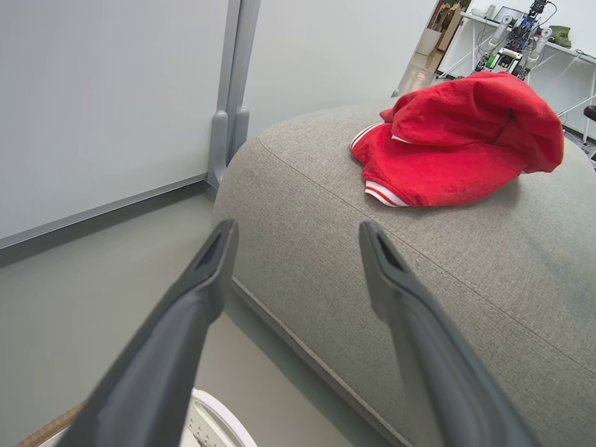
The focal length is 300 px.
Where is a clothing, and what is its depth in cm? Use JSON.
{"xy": [456, 148], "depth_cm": 33.3}
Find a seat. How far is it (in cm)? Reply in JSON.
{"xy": [482, 279], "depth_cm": 29.4}
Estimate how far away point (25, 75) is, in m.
0.375
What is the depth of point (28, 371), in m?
0.402
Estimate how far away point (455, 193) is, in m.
0.320
